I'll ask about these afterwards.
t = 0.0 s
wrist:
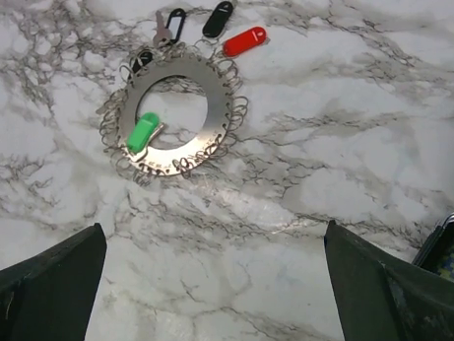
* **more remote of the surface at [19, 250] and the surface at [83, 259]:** surface at [19, 250]
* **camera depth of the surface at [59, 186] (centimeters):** 44.7
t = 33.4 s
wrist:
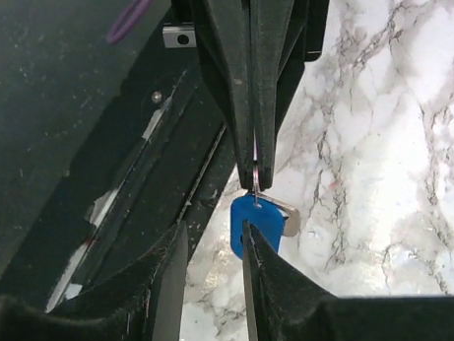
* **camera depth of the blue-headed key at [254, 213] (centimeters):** 15.0
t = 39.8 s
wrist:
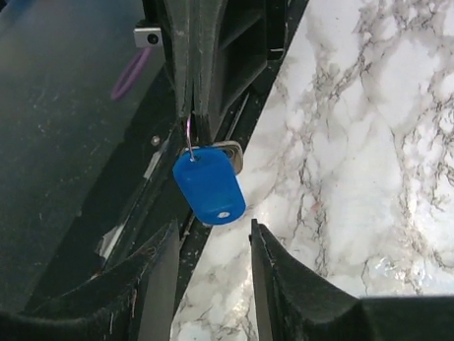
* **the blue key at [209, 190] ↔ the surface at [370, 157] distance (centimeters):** 28.4
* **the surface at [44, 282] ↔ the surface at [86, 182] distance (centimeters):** 11.7
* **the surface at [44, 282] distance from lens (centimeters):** 39.0
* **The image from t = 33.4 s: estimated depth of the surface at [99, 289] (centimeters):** 8.7
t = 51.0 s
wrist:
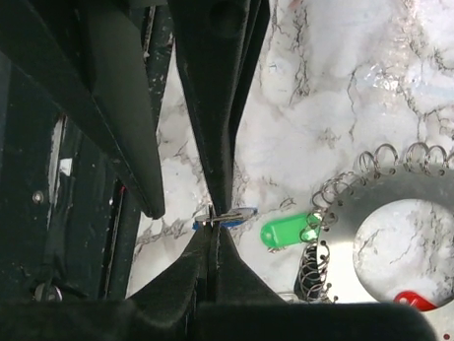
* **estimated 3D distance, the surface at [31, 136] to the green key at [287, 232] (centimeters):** 25.1
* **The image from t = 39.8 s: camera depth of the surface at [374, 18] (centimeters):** 48.8
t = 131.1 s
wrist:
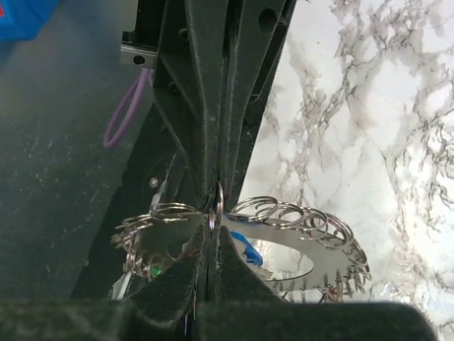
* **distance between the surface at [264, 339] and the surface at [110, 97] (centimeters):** 56.8
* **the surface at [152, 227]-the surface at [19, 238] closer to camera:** surface at [152, 227]
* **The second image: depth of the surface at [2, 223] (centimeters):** 36.3
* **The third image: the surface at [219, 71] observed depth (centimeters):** 14.9
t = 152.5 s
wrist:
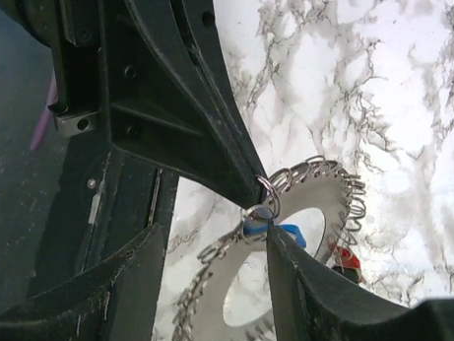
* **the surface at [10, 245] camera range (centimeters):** 44.9
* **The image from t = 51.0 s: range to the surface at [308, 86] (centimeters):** 30.0
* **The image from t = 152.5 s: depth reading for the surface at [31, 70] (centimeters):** 56.9
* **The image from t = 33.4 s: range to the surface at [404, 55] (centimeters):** 39.3
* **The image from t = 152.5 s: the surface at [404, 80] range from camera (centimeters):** 42.6
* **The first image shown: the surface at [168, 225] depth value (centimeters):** 38.9
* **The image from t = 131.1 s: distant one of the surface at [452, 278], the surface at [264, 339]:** surface at [452, 278]
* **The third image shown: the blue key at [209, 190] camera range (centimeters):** 14.6
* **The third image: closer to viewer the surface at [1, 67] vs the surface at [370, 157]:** surface at [370, 157]
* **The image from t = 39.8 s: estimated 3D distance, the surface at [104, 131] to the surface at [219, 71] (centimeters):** 36.8
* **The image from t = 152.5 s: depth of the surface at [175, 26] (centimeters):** 15.7
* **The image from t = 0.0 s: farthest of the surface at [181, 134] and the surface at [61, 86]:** surface at [61, 86]
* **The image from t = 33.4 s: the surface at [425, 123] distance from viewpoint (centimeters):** 35.4
